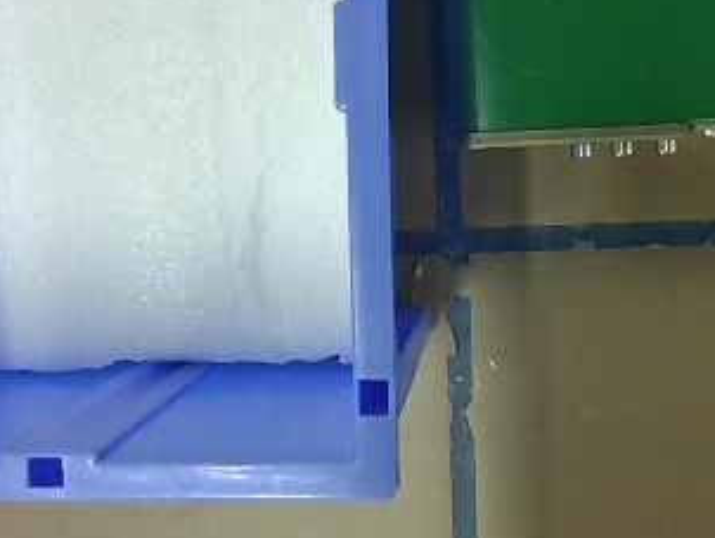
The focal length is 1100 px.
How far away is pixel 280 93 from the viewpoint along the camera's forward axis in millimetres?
411

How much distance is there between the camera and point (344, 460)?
1.038ft

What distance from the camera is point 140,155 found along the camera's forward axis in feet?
1.379

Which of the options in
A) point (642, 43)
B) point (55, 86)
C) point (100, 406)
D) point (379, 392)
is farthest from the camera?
point (55, 86)

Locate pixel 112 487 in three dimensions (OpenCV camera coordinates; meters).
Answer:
(-0.069, 0.062, 0.321)

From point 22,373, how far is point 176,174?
0.097 metres

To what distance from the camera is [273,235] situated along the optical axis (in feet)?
1.370

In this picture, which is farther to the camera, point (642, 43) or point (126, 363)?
point (126, 363)

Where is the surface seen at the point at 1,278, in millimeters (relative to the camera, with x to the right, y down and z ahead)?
(-135, 3, 432)

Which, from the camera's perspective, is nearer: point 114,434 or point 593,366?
point 114,434

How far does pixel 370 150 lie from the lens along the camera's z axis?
307mm

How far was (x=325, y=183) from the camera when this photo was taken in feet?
1.355

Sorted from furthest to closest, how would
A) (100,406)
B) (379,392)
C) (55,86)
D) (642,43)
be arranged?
1. (55,86)
2. (100,406)
3. (642,43)
4. (379,392)

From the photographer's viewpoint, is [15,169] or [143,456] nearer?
[143,456]

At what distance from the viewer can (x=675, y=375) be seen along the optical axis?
429 mm

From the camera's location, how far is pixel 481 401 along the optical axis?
0.440 metres

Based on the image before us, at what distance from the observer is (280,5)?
40.7 cm

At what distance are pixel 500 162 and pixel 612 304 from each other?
2.83 inches

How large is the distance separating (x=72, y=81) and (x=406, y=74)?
0.125m

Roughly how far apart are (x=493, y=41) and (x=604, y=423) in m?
0.168

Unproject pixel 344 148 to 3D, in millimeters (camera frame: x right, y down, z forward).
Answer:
(-5, -45, 411)

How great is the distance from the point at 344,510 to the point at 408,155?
0.148m

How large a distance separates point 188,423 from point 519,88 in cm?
15.2
